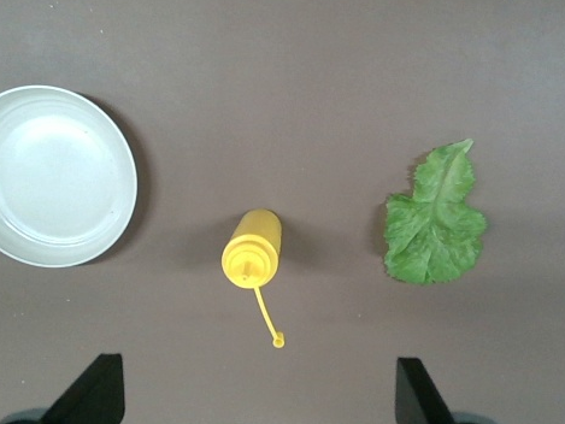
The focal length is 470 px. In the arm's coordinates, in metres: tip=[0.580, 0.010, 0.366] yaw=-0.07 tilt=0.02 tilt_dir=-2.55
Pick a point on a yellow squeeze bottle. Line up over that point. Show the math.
Yellow squeeze bottle: at (249, 257)
Going straight down, the gripper lands at: (287, 208)
Offset right in the picture: about -0.027 m
Offset up in the picture: about -0.017 m
Picture right, in the arm's axes = (cos(yaw), sin(yaw)) = (cos(-0.07), sin(-0.07)) = (0.998, -0.070)
Picture up, in the arm's axes = (-sin(yaw), cos(yaw)) = (0.070, 0.998)
Move = offset right * picture right + offset up * picture up = -0.027 * (0.998, -0.070) + (-0.017) * (0.070, 0.998) = (-0.028, -0.015) m
New position = tip + move = (0.580, 0.010) + (-0.028, -0.015) = (0.552, -0.005) m
Distance to move = sqrt((-0.028)^2 + (-0.015)^2) = 0.032 m
Lined up before the move (within 0.02 m)? 0.032 >= 0.02, so no
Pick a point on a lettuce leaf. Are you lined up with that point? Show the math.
Lettuce leaf: at (434, 231)
Going straight down, the gripper lands at: (287, 208)
Offset right in the picture: about 0.164 m
Offset up in the picture: about -0.026 m
Picture right, in the arm's axes = (cos(yaw), sin(yaw)) = (cos(-0.07), sin(-0.07)) = (0.998, -0.070)
Picture up, in the arm's axes = (-sin(yaw), cos(yaw)) = (0.070, 0.998)
Move = offset right * picture right + offset up * picture up = 0.164 * (0.998, -0.070) + (-0.026) * (0.070, 0.998) = (0.162, -0.037) m
New position = tip + move = (0.580, 0.010) + (0.162, -0.037) = (0.742, -0.027) m
Distance to move = sqrt(0.162^2 + (-0.037)^2) = 0.166 m
Lined up (within 0.02 m)? 0.166 >= 0.02, so no
